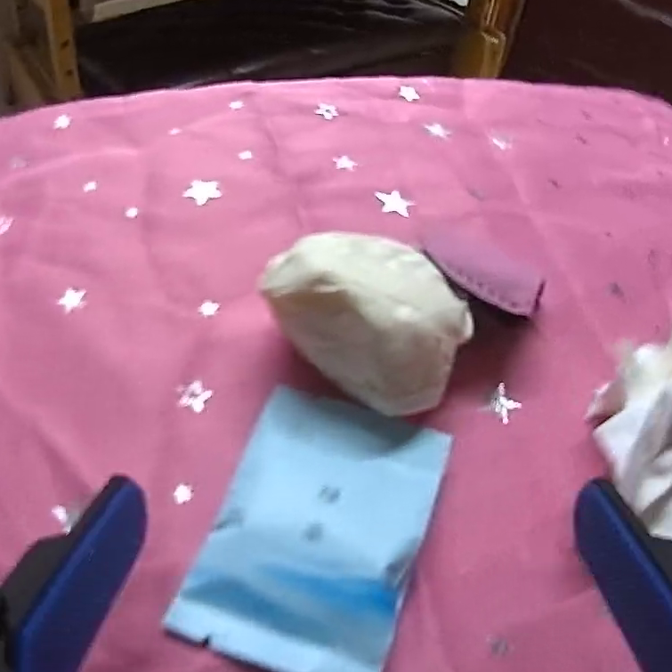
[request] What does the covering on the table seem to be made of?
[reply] Thin fabric
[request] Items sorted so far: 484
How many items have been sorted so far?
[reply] 484 items
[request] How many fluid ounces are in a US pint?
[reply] There are 16 US fluid ounces in a US pint.
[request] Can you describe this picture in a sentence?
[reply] A gripper's two blue-edged fingers reach over a table with a pink star-patterned cover, where a few small items lie, including a light-blue packet, crumpled whitish wads and something purple.
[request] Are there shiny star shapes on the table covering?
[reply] Yes, there are.
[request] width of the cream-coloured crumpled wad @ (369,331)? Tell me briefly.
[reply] Best guess: 5.4 centimeters.
